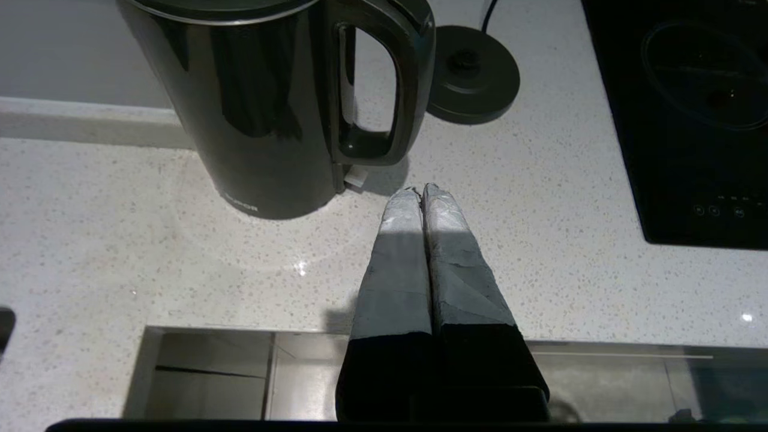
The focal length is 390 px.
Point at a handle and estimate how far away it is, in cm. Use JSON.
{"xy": [396, 20], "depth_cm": 19.1}
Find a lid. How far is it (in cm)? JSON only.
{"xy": [476, 80], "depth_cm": 45.4}
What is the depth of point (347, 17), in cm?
19.6
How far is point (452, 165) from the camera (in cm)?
42.5
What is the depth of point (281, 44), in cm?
19.4
